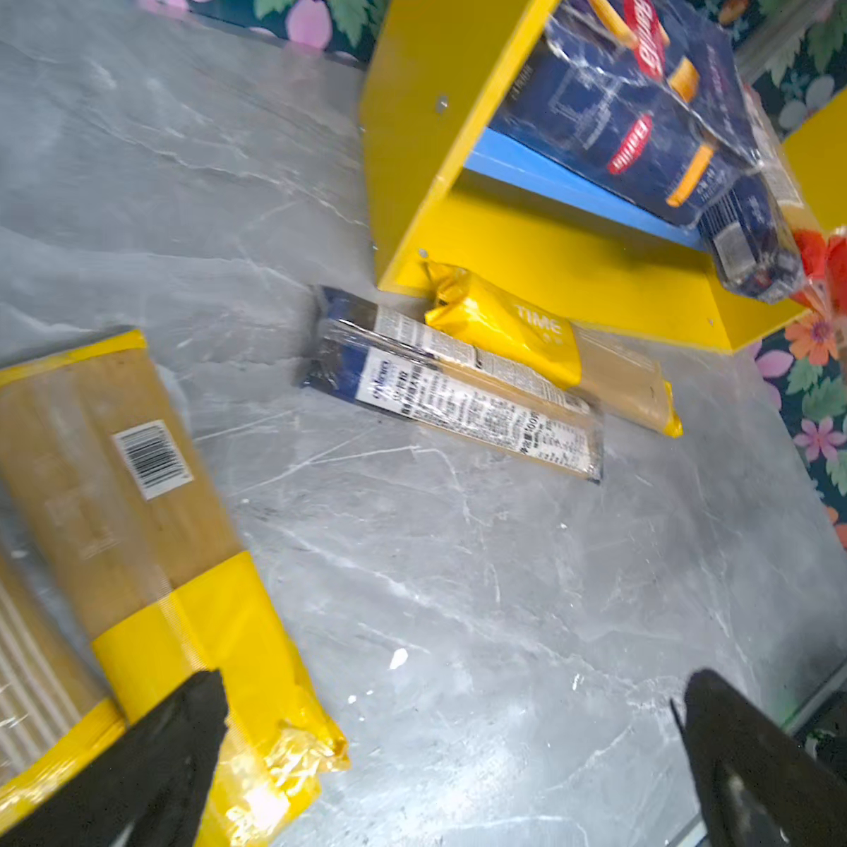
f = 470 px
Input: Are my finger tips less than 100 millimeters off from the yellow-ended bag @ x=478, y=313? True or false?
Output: false
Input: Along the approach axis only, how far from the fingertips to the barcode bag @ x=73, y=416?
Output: Roughly 167 millimeters.
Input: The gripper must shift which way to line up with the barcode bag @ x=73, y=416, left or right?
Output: From what I can see, left.
